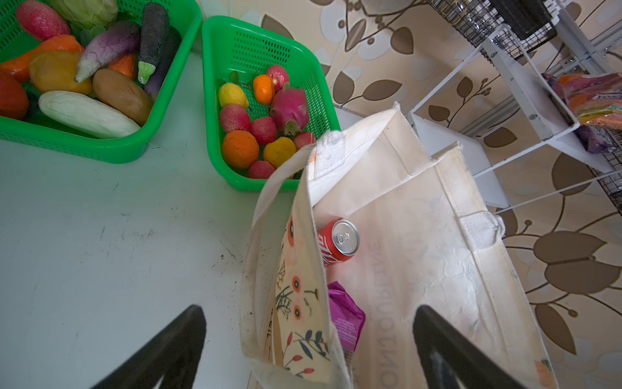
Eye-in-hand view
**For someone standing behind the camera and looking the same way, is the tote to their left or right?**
Right

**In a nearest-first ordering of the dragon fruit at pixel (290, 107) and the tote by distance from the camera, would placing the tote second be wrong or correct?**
Wrong

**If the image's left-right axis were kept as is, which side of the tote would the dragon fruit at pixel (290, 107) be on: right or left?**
Left

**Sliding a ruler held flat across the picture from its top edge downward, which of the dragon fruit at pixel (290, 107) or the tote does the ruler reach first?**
The dragon fruit

